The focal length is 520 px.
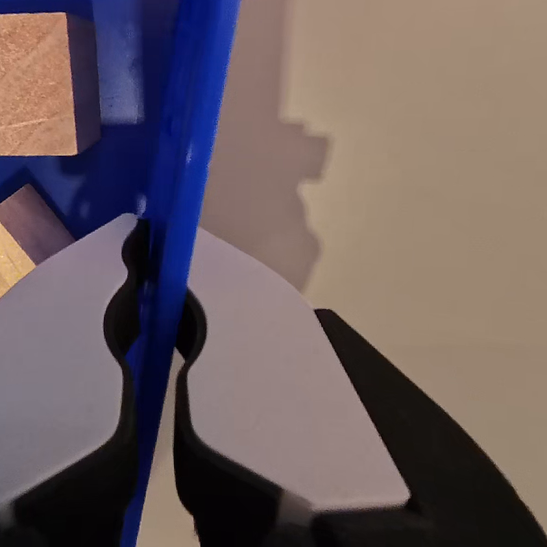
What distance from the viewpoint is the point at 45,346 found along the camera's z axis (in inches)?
3.23

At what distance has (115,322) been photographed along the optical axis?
9.5 cm

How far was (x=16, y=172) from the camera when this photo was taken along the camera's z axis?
17.3 cm

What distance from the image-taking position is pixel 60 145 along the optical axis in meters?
0.14

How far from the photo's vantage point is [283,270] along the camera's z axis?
0.690 feet

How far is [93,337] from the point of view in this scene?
8.6 centimetres

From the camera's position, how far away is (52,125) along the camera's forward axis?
0.450 ft
